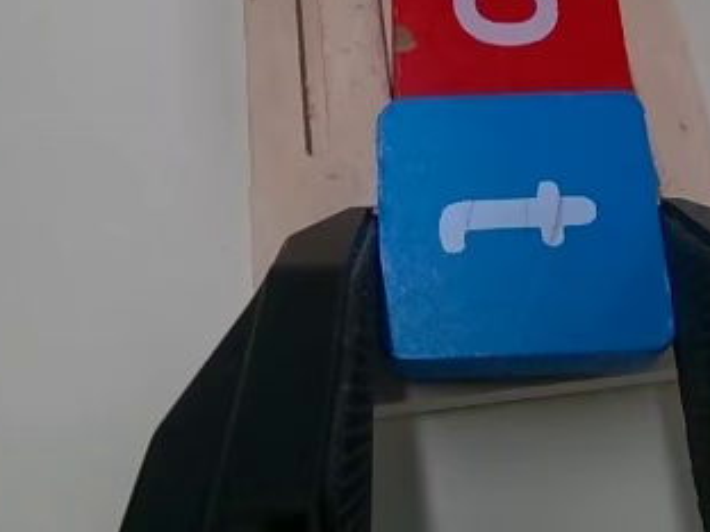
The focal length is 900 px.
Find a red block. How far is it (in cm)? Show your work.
Location: (497, 12)
Endpoints: (394, 14), (620, 14)
Size in the image = 620 − 394 = 226 px
Real size ≈ 3.1 cm
Distance = focal length × real size / size in the image = 900 × 3.1 / 226 = 12.3 cm
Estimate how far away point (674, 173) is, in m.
0.121
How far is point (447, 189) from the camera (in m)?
0.095
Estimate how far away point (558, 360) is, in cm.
9.0
